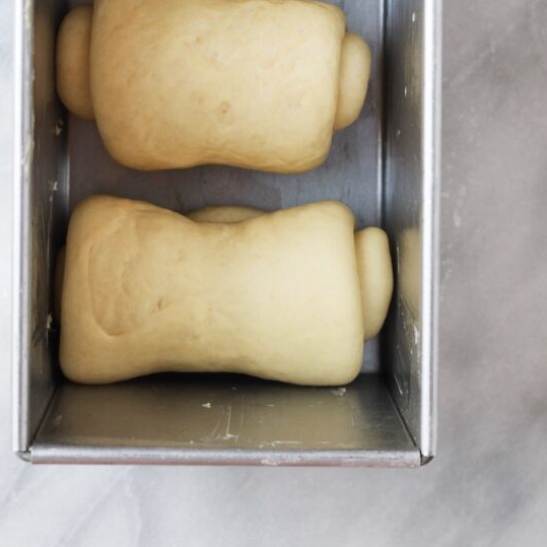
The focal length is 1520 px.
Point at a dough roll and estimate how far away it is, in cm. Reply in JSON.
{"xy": [213, 293], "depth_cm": 50.2}
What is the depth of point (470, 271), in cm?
54.8
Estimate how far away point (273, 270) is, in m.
0.50
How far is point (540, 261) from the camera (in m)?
0.55
